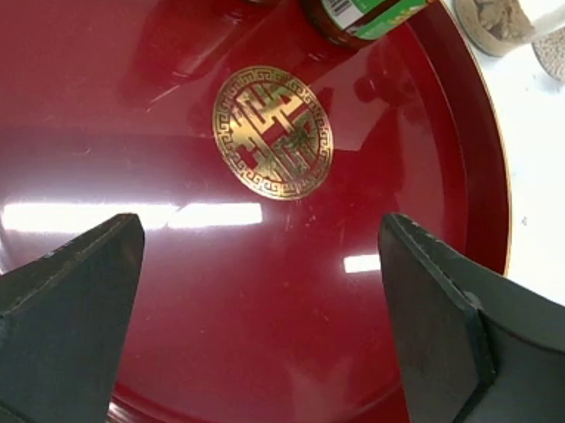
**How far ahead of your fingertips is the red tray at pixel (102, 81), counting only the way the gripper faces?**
100mm.

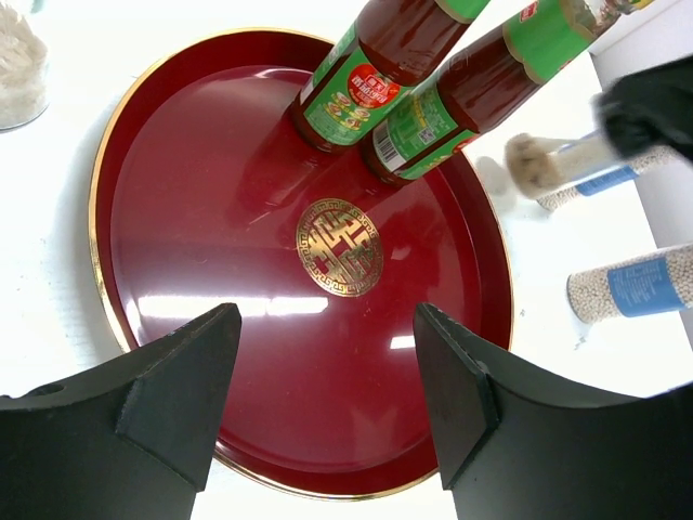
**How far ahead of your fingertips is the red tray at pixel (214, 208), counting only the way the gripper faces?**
100mm.

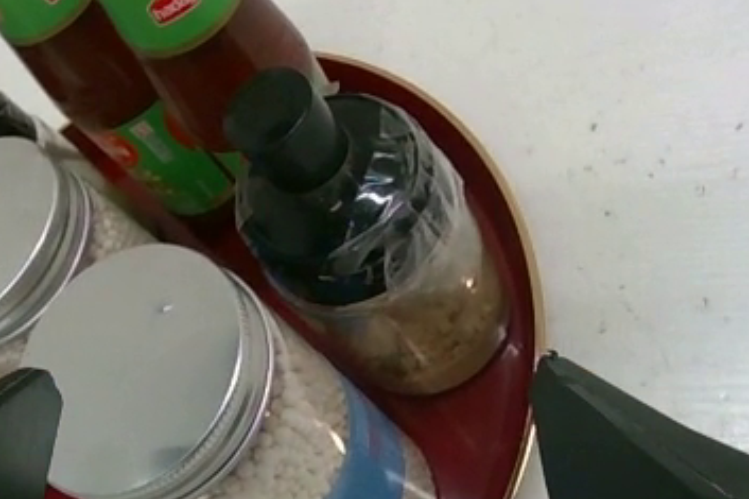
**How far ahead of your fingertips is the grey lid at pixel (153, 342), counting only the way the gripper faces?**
20mm.

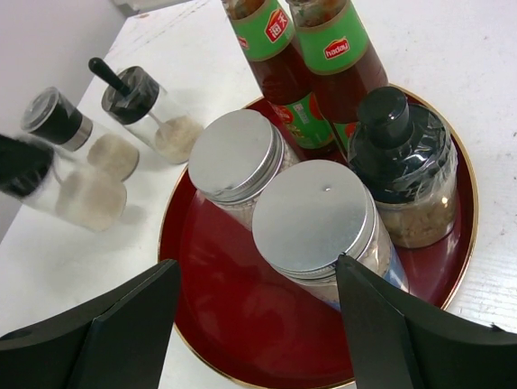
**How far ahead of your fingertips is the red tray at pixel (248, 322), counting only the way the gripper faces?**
54mm.

